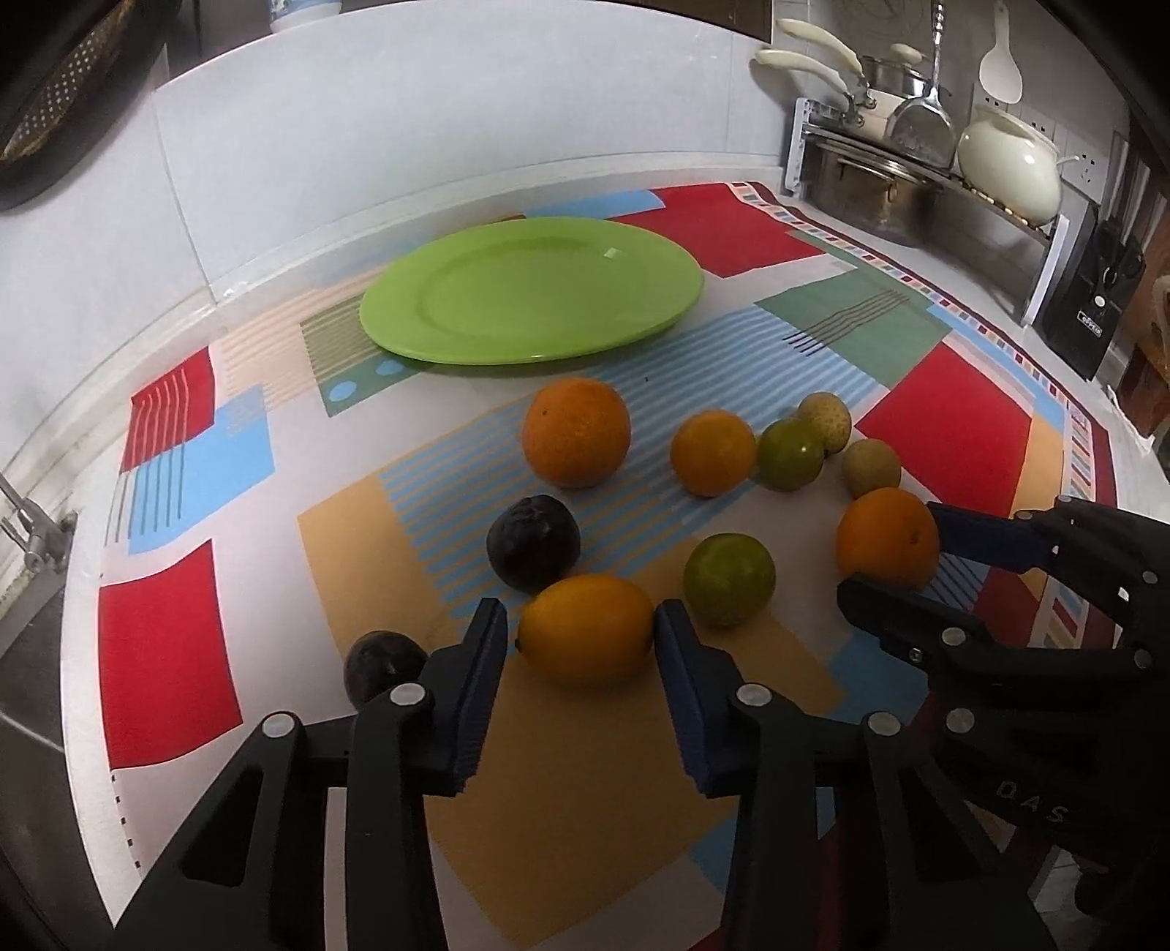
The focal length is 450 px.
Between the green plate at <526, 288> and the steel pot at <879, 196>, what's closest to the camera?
green plate
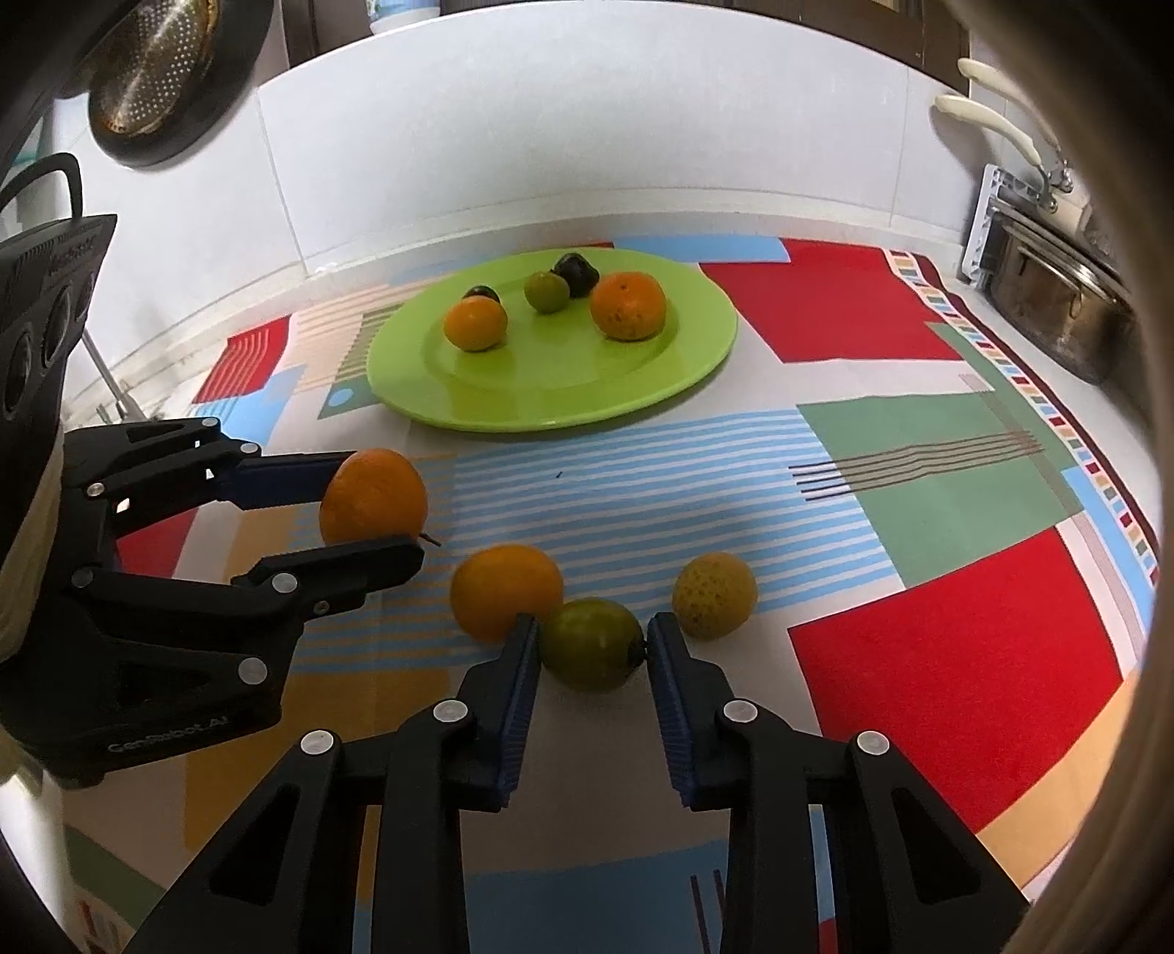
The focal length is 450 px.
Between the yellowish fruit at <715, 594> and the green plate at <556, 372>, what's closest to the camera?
yellowish fruit
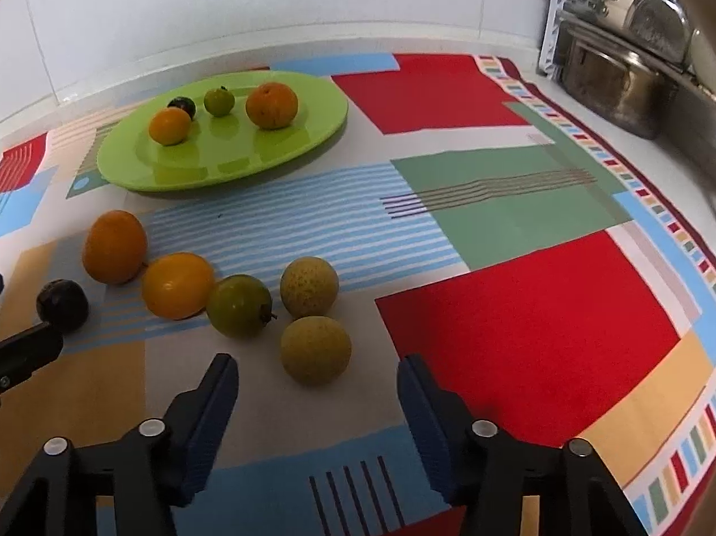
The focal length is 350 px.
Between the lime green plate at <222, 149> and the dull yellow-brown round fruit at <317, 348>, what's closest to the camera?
dull yellow-brown round fruit
